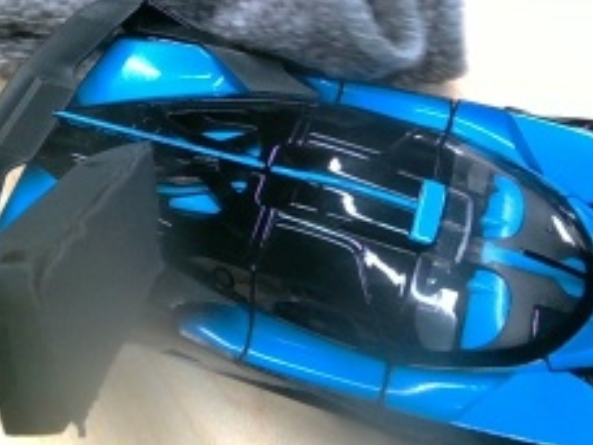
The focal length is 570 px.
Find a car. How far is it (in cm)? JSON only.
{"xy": [378, 282], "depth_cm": 9.4}
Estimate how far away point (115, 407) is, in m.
0.114
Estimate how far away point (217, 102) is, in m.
0.116
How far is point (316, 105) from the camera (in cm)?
11.3
